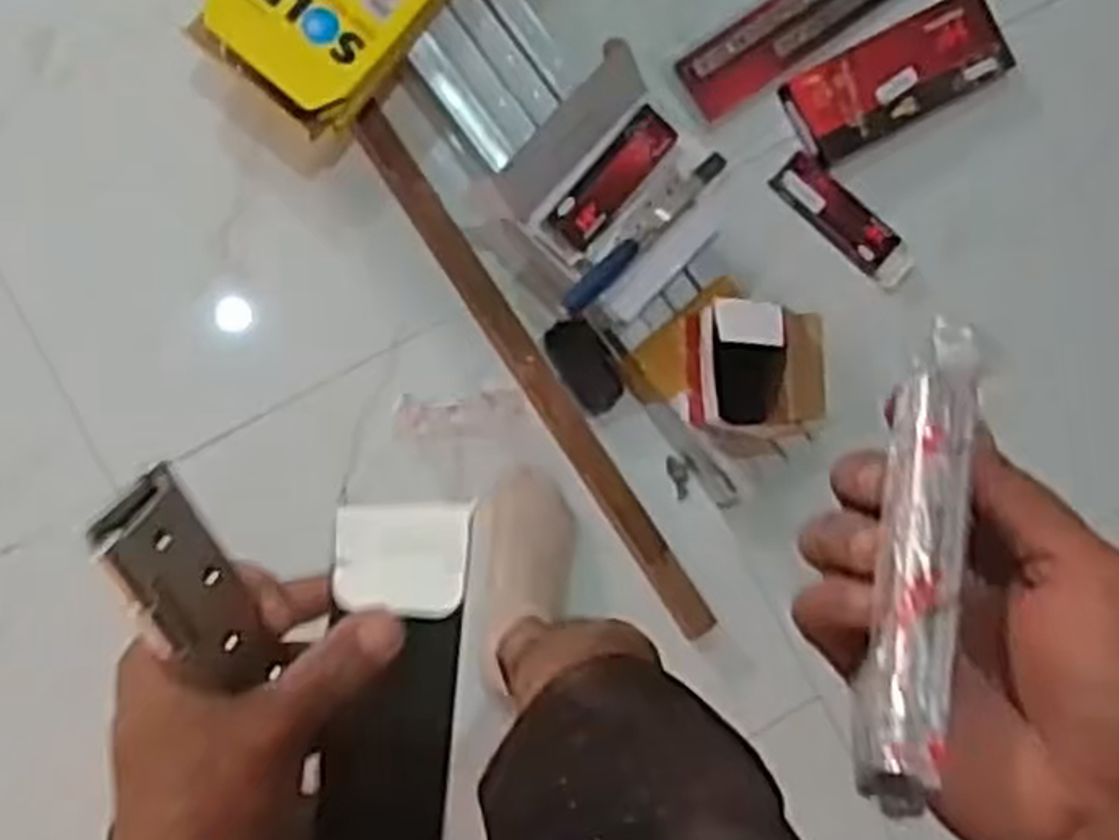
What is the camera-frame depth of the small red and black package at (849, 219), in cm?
136.5
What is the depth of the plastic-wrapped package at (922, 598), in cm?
35.2
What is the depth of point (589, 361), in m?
1.308
